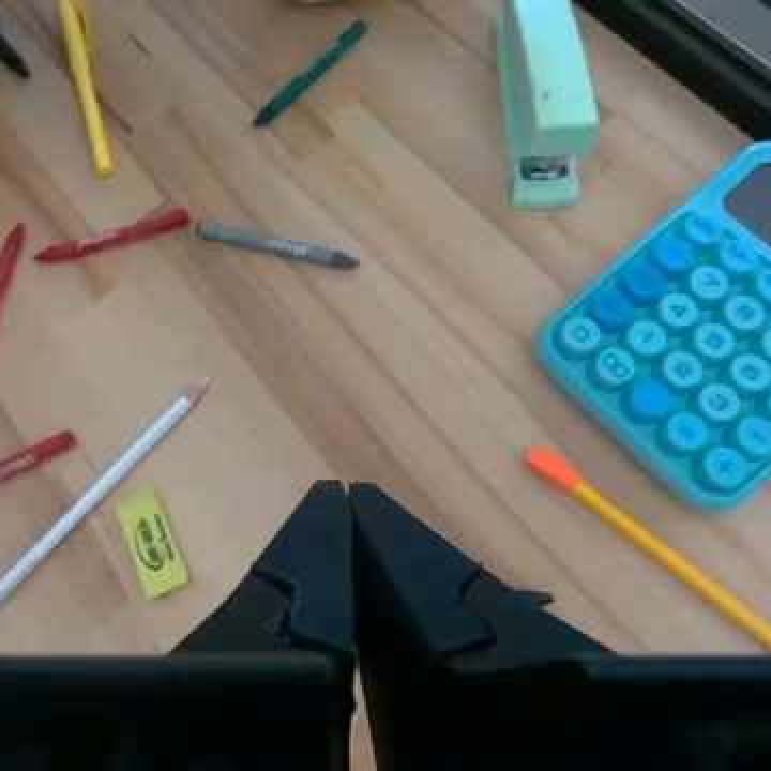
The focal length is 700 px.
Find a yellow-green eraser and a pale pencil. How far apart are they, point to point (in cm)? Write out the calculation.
Yellow-green eraser: pixel (153, 542), depth ≈ 32.3 cm
Pale pencil: pixel (67, 525), depth ≈ 33.0 cm
Offset in the image plane ≈ 4.3 cm
Depth offset = 33.0 - 32.3 = 0.7 cm
Straight-line distance = √(offset in the image plane² + depth offset²) = √(4.3² + 0.7²) = 4.4 cm
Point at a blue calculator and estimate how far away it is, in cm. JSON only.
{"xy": [752, 311], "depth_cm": 30.1}
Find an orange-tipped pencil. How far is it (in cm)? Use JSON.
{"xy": [656, 549], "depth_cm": 29.5}
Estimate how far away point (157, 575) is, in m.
0.32
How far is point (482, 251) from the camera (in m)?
0.35
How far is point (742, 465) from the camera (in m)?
0.28
